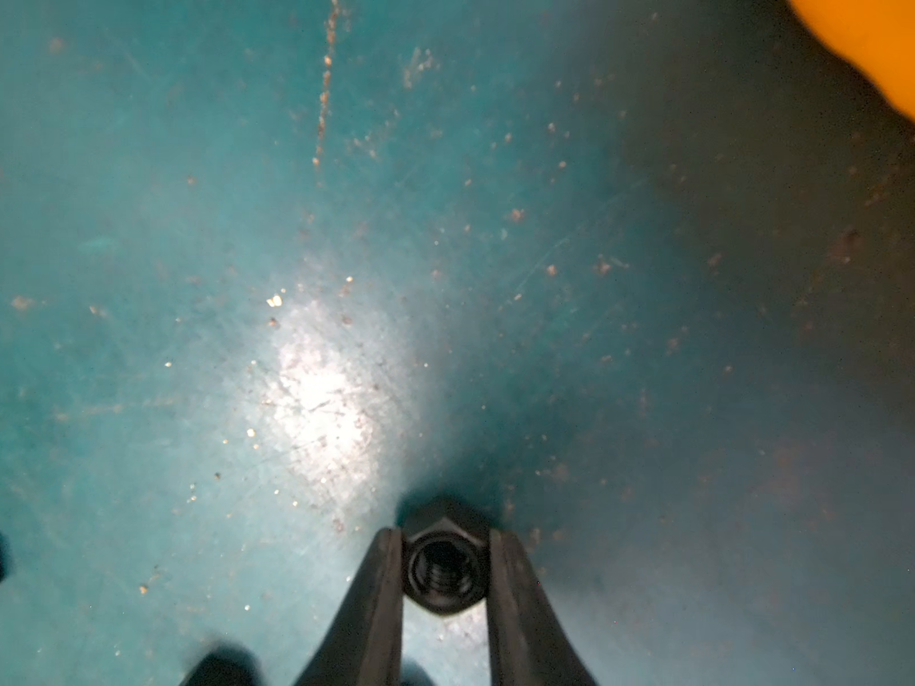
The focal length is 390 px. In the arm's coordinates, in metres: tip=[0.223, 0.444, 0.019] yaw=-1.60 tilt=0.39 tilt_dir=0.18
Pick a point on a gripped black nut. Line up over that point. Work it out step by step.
Gripped black nut: pixel (445, 580)
Going straight down, the gripper lands at: (437, 555)
Gap right in the picture ≈ 0.003 m
Gap up in the picture ≈ -0.001 m
Picture right, in the arm's axes = (cos(yaw), sin(yaw)) = (cos(-1.60), sin(-1.60)) = (-0.029, -1.000)
Picture up, in the arm's axes = (-sin(yaw), cos(yaw)) = (1.000, -0.029)
Move = gap right × picture right + gap up × picture up = 0.003 × (-0.029, -1.000) + (-0.001) × (1.000, -0.029) = (-0.001, -0.003) m
Goal = tip + move = (0.223, 0.444) + (-0.001, -0.003) = (0.222, 0.441) m
Distance to move = √((-0.001)² + (-0.003)²) = 0.003 m
Lined up already (within 0.02 m)? 0.003 < 0.02, so yes
